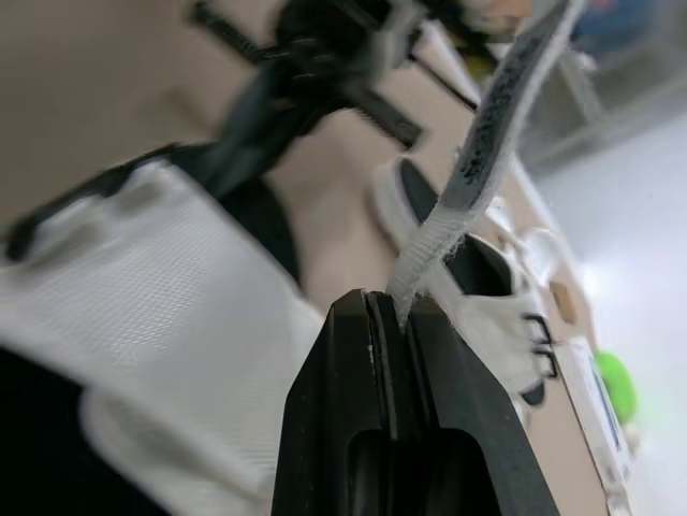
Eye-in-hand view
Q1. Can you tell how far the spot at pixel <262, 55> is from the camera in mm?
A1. ~190 millimetres

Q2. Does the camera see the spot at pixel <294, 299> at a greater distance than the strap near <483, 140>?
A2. yes

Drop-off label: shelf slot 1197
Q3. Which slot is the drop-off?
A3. Shelf slot 1197

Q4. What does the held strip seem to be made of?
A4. It seems to be made of woven fabric.

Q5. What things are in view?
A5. A black gripper, a pale strip with dark markings, white shoe-like items with dark insides, white mesh fabric, dark blurry parts and a bright green object.

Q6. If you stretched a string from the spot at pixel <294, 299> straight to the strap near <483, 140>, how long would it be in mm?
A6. ~130 millimetres

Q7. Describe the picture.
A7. A black gripper holds a pale fabric strip with dark markings above a tan surface cluttered with white mesh fabric, white shoe-like items and other blurry objects.

